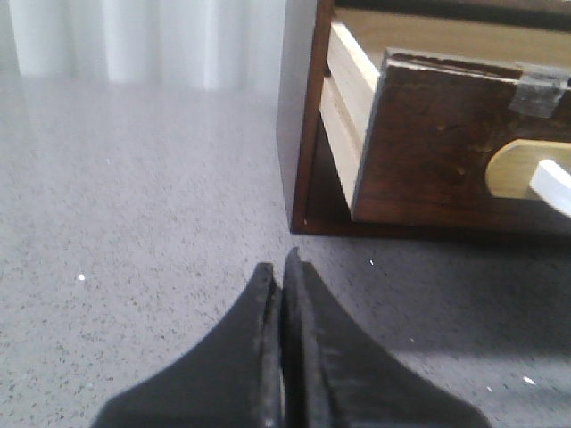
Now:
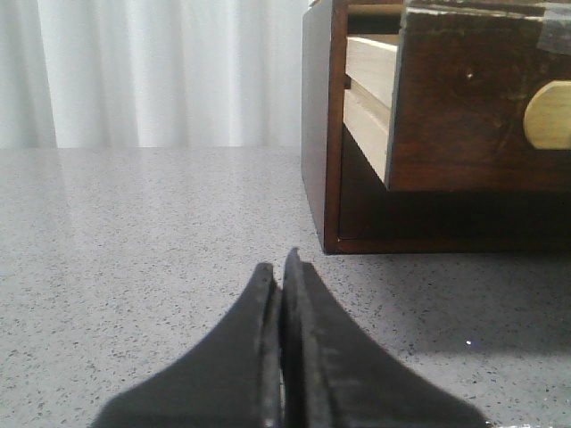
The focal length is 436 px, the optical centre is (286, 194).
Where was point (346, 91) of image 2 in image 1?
[325, 80]
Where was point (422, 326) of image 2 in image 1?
[373, 319]
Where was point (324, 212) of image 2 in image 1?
[294, 195]
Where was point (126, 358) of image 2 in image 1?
[94, 341]
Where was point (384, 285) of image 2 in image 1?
[343, 272]
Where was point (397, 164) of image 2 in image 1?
[363, 200]
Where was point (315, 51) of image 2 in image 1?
[298, 22]
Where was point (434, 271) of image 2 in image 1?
[392, 259]
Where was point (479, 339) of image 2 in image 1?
[422, 337]
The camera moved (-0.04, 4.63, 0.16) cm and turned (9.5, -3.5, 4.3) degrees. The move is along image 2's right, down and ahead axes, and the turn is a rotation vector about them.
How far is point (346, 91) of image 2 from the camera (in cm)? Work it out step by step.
Match in image 1: (325, 80)
Lens distortion: small
Without the rotation = (325, 80) rotated by (-9.5, 3.5, -4.3) degrees = (345, 151)
Shift in y = 151 - 91 = 60 px
Pixels from centre = 151 - 194 = -43 px
Depth = (focal length * move down - pixels from centre * move ahead) / shift = (436 * 4.63 - (-43) * 0.16) / 60 = (2018.68 - (-6.88)) / 60 = 2025.56 / 60 = 33.8 cm
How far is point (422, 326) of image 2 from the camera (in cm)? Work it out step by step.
Match in image 1: (373, 319)
Lens distortion: small
Without the rotation = (373, 319) rotated by (-9.5, 3.5, -4.3) degrees = (420, 396)
Shift in y = 396 - 326 = 70 px
Pixels from centre = 396 - 194 = 202 px
Depth = (focal length * move down - pixels from centre * move ahead) / shift = (436 * 4.63 - 202 * 0.16) / 70 = (2018.68 - 32.32) / 70 = 1986.36 / 70 = 28.4 cm
